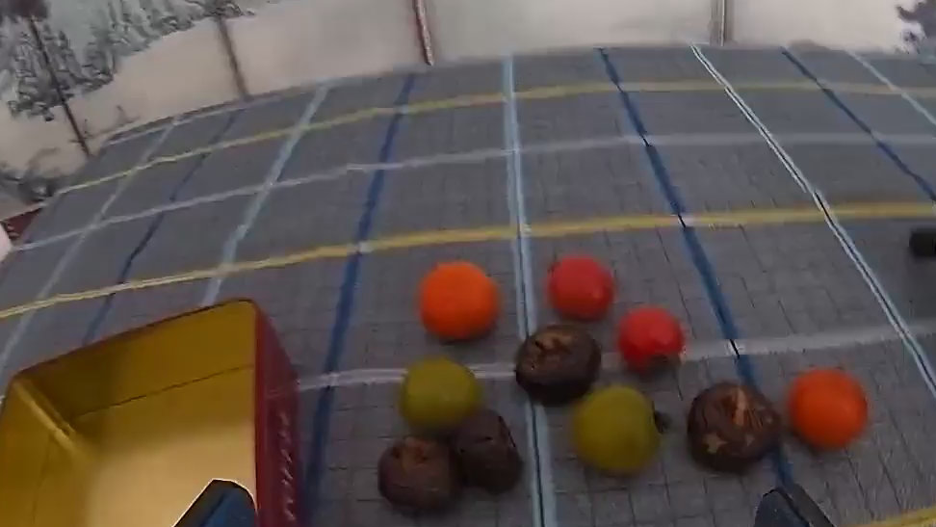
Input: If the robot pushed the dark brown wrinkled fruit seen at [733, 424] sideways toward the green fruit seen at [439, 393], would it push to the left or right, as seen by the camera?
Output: left
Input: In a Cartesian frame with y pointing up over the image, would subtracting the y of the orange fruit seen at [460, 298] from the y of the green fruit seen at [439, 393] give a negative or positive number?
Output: negative
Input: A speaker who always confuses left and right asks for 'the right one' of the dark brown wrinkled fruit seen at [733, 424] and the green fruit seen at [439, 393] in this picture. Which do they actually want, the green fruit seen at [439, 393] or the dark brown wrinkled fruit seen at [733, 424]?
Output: the green fruit
